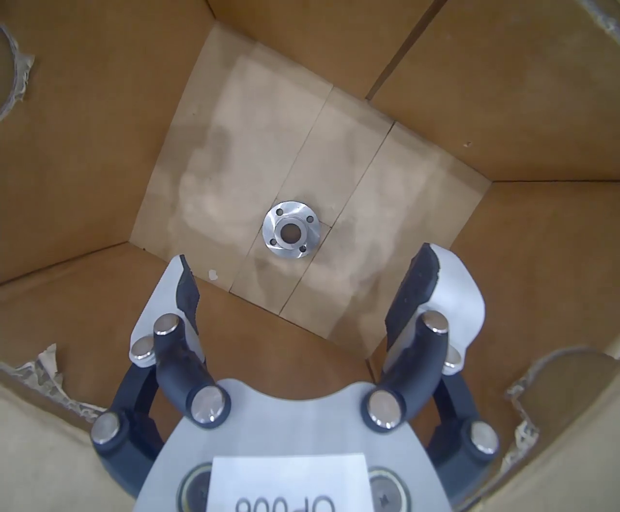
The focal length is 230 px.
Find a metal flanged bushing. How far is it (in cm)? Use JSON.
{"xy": [291, 228], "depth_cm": 21.6}
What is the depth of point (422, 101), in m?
0.153
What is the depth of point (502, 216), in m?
0.182
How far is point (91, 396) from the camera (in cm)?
10.2
